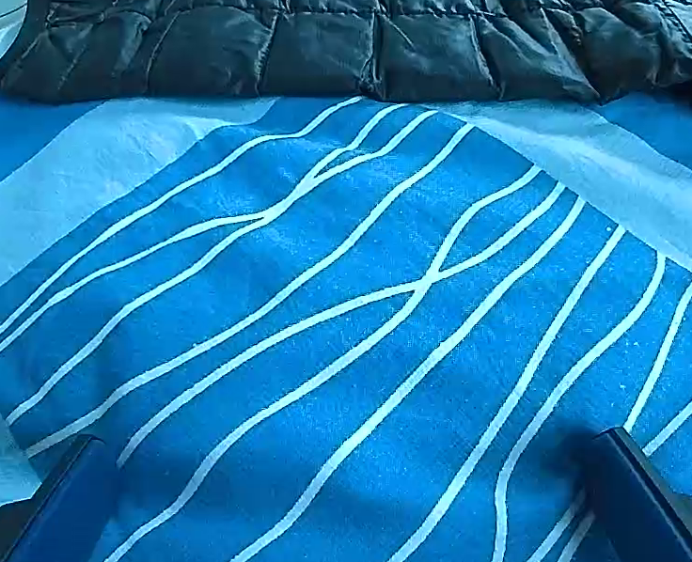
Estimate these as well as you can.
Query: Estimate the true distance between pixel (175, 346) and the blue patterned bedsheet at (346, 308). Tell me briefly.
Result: 1.4 in
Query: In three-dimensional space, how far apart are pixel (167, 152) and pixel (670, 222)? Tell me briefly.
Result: Roughly 5.3 in.
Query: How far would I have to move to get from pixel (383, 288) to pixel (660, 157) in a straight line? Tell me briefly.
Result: 3.8 in or so.
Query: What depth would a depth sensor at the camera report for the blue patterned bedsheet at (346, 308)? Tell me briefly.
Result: It's about 4.6 in away.
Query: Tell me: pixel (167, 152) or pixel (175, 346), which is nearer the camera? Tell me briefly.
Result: Pixel (175, 346), I think.
